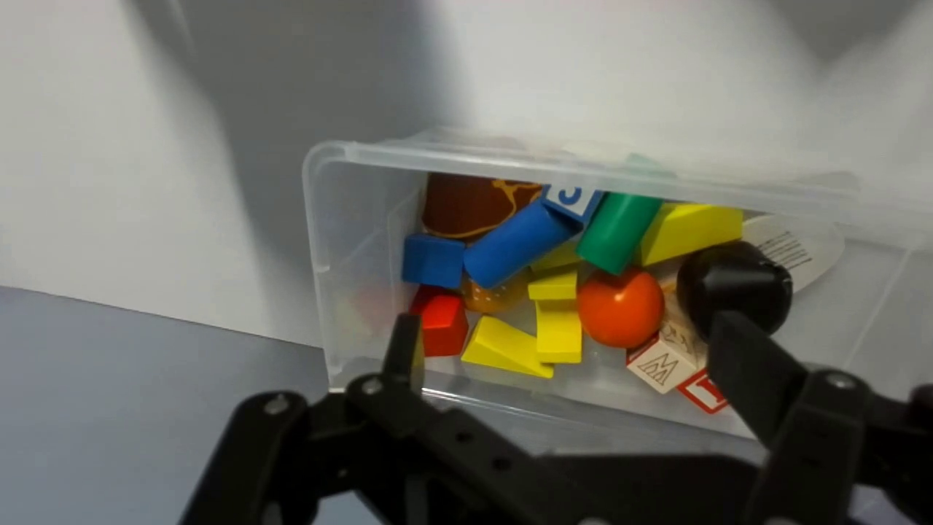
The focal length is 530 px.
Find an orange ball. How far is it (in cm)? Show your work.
Position in the image: (620, 300)
Edge pixels: (578, 312), (663, 305)
Size in pixels = √((663 − 578)² + (312 − 305)²) = 85 px
True size ≈ 4.9 cm
Depth = focal length × true size ÷ size in pixels = 530 × 4.9 ÷ 85 = 30.6 cm
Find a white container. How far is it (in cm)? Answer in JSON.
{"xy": [856, 329], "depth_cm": 33.0}
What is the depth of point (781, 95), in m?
0.28
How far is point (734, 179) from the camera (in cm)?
29.4
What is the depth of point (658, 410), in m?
0.40
